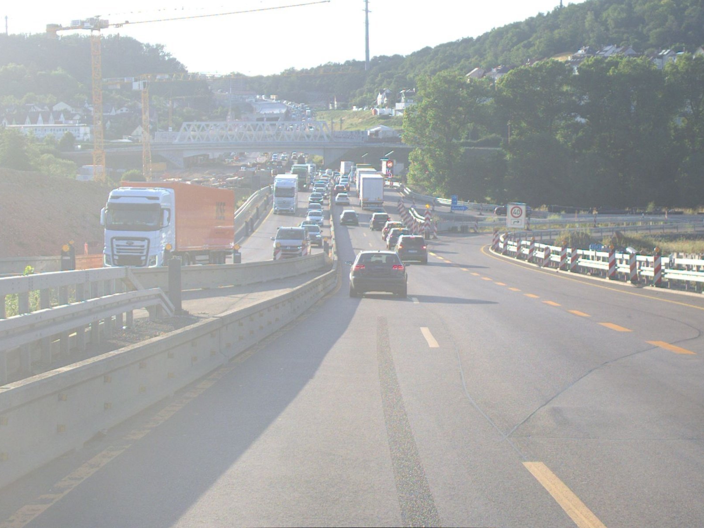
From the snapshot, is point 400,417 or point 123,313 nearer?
point 400,417

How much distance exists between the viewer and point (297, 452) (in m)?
11.7

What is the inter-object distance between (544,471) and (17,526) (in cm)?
414

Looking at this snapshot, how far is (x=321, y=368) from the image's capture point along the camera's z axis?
63.1 ft

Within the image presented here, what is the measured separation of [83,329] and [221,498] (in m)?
10.3

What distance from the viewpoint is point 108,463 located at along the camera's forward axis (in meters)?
10.8

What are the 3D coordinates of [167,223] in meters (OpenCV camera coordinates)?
(-7.99, -1.73, 65.27)

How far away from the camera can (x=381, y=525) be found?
8.63 m

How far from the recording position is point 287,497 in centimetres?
957

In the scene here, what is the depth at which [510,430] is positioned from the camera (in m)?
13.2

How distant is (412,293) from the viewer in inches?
1738

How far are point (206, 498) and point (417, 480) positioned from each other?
5.59 feet

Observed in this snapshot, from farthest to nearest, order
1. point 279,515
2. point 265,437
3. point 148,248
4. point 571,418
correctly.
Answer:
point 148,248
point 571,418
point 265,437
point 279,515

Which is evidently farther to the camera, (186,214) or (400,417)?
(186,214)

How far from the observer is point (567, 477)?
409 inches

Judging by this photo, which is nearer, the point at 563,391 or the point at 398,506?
the point at 398,506

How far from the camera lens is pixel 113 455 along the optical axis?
11.4 m

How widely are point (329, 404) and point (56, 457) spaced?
5.31 meters

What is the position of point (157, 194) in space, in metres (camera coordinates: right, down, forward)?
(-8.44, -2.99, 65.46)

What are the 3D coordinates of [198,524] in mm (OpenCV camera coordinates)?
(-878, 1484, 8646)

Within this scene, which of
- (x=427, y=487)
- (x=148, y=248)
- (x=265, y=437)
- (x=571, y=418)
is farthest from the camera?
(x=148, y=248)

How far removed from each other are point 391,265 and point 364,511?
1381 inches

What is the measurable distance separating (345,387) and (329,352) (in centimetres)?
529
